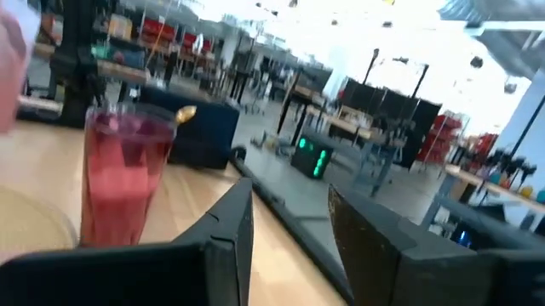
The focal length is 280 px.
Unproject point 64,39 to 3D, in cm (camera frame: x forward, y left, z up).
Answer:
(58.3, 43.8, 24.0)

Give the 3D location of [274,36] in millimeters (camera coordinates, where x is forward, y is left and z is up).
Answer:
(4768, -86, 2004)

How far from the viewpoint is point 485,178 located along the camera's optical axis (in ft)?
8.013

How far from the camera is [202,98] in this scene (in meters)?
0.610

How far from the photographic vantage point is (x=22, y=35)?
362mm

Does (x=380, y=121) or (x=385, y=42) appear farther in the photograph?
(x=385, y=42)

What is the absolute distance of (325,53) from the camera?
464.9 cm

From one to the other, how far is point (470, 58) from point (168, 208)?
4874 millimetres

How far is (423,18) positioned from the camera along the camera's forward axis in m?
4.060

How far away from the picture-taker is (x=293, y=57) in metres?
4.722

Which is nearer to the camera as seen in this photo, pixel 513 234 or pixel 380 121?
pixel 513 234

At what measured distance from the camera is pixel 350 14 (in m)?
4.422

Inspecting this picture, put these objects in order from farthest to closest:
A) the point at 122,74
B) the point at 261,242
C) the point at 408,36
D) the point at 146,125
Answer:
the point at 408,36, the point at 122,74, the point at 261,242, the point at 146,125

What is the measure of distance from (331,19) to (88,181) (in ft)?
16.124

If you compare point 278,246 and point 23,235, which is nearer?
point 23,235

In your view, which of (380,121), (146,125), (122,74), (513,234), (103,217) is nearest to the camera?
(103,217)

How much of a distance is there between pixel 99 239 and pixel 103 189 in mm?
65

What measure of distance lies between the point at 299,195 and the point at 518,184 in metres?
1.991

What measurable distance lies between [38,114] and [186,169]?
346mm

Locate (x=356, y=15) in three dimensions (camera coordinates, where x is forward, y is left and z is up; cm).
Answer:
(439.7, -138.9, 218.3)

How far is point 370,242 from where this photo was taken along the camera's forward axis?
7.2 centimetres

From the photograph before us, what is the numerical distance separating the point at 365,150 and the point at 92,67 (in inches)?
129.81

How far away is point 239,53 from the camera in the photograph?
190.44 inches
